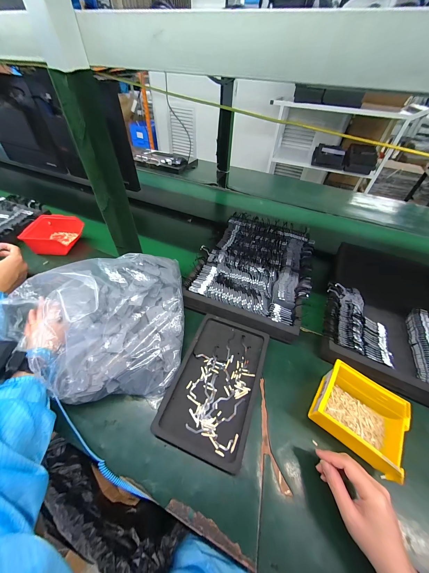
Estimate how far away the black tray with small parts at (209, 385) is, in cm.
40.0
